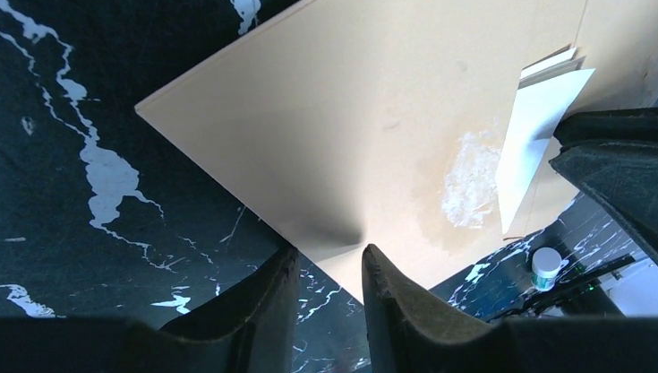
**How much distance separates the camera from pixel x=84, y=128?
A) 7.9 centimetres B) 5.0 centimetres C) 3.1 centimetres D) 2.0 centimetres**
A) 7.9 centimetres

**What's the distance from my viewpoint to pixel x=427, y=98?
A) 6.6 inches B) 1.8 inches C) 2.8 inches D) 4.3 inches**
D) 4.3 inches

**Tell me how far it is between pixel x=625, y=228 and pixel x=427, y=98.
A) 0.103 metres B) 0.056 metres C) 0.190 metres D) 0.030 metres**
A) 0.103 metres

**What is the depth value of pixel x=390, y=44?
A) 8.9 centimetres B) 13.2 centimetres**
A) 8.9 centimetres

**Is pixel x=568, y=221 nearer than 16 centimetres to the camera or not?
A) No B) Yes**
A) No

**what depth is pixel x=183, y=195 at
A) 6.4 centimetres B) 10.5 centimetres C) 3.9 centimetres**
B) 10.5 centimetres

